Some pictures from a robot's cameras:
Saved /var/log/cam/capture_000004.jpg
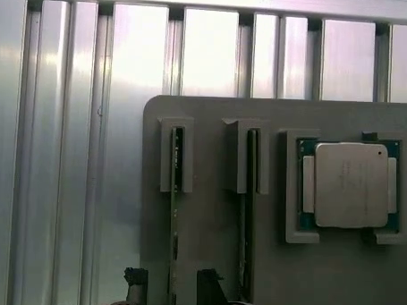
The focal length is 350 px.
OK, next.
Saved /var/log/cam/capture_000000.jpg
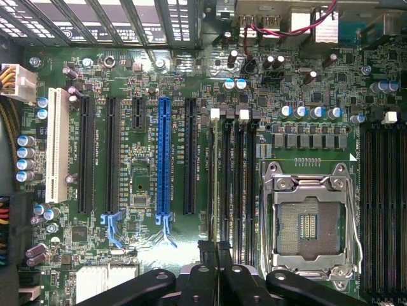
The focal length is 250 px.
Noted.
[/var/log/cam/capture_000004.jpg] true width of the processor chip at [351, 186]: 38 millimeters
